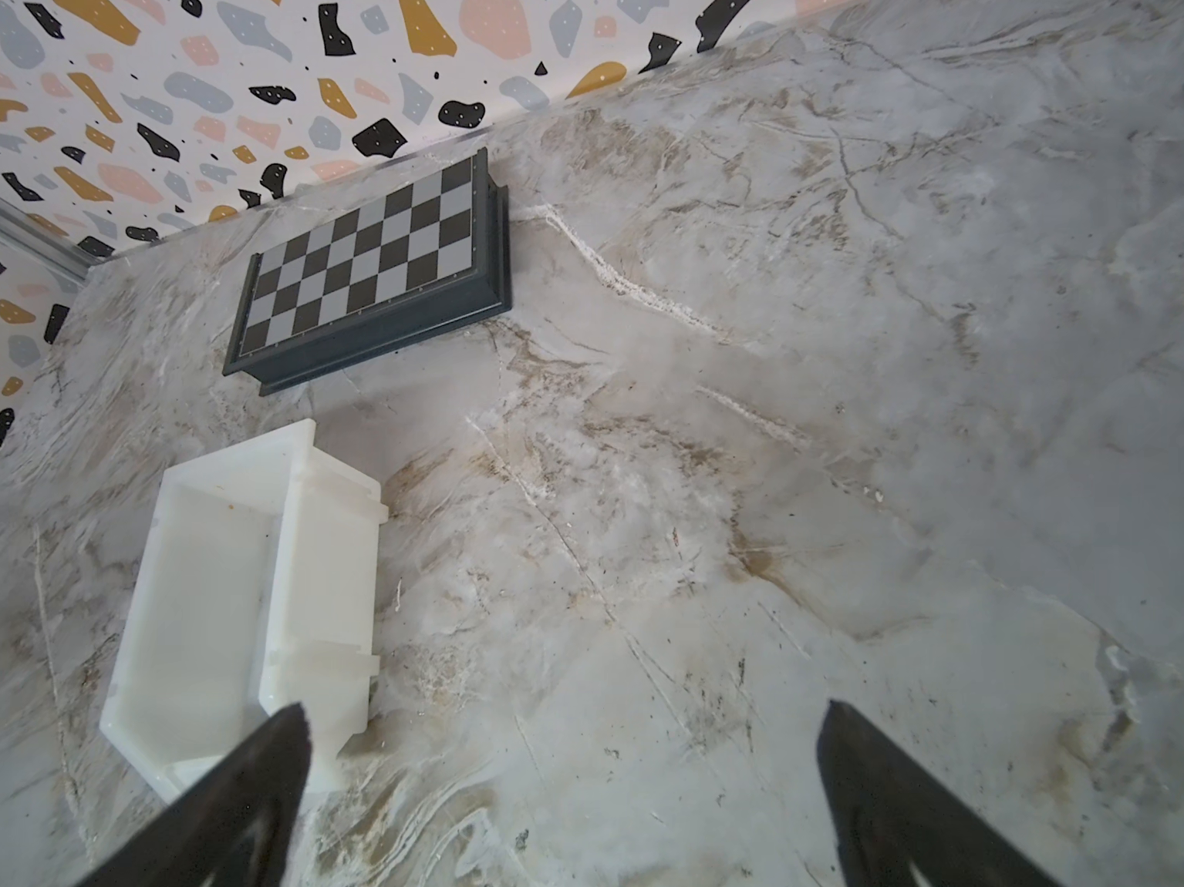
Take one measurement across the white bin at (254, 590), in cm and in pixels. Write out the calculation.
True size ~ 13.8 cm
Edges: (136, 584), (370, 644)
Size in the image = sqrt((370 - 136)**2 + (644 - 584)**2) = 242 px
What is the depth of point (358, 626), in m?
0.306
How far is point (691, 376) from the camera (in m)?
0.307
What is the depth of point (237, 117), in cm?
53.5
